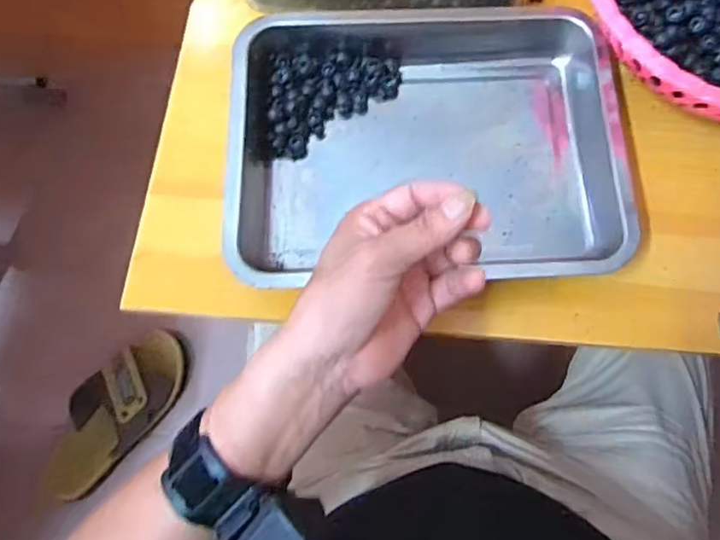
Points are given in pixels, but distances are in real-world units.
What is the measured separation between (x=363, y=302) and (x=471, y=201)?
0.081 meters

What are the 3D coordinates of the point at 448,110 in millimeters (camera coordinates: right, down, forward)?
(81, -145, 540)

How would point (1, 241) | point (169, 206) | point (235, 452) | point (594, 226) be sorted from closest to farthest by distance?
point (235, 452)
point (594, 226)
point (169, 206)
point (1, 241)

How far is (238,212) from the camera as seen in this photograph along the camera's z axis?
0.475 metres

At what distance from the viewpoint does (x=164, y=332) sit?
95.0 cm

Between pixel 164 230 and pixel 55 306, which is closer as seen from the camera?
pixel 164 230

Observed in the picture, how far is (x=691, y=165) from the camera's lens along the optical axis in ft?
1.651

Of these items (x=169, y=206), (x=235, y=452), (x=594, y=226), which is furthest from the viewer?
(x=169, y=206)

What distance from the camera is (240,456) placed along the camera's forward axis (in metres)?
0.342

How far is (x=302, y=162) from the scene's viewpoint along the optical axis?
53.2 cm

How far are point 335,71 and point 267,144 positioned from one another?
0.090m

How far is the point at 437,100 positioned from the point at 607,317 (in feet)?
0.792

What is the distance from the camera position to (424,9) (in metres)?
0.531

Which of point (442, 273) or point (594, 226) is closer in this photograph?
point (442, 273)

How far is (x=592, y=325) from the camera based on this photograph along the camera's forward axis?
0.472 meters

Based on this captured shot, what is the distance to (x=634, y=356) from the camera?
2.111 feet

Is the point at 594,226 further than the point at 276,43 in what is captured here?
No

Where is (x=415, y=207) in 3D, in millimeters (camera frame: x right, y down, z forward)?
(33, -37, 357)

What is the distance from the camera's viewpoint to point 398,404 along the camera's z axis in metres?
0.589

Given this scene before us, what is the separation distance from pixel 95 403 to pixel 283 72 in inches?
24.85

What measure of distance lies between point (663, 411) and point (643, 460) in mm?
60

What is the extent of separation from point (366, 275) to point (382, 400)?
27.3cm

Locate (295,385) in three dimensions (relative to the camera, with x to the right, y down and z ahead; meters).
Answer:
(-0.033, 0.062, 0.339)
